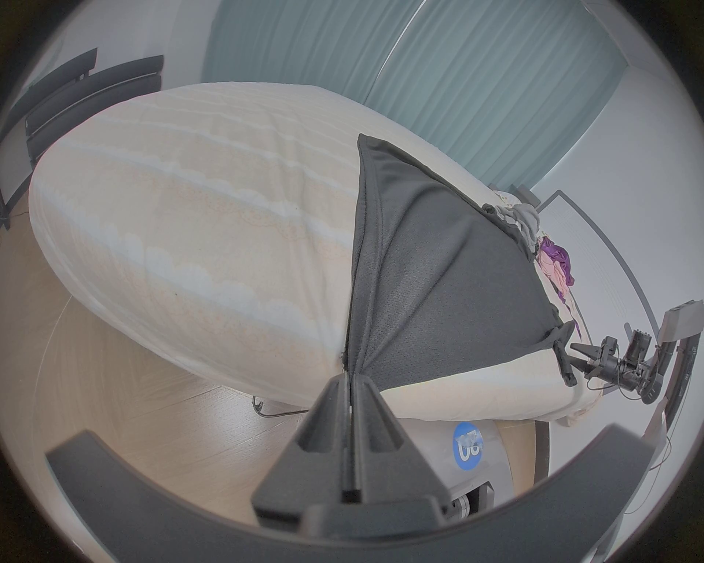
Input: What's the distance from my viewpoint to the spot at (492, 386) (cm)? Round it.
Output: 14 cm from the camera.
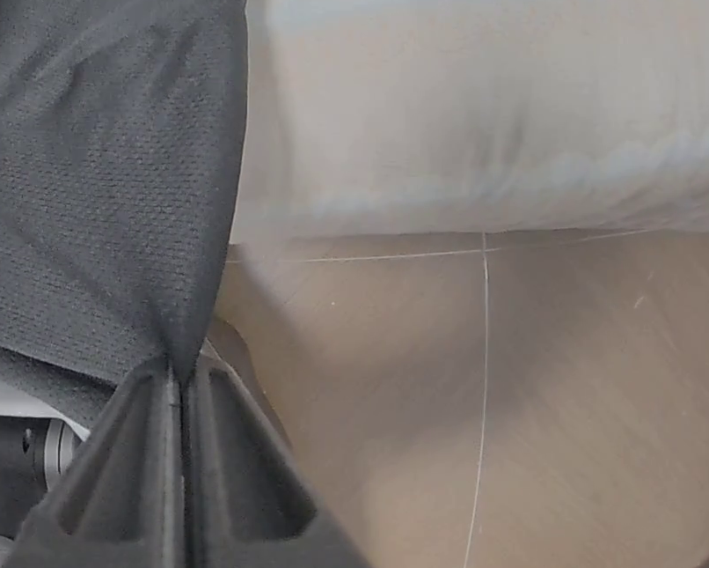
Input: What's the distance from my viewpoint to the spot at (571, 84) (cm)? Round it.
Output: 16 cm from the camera.
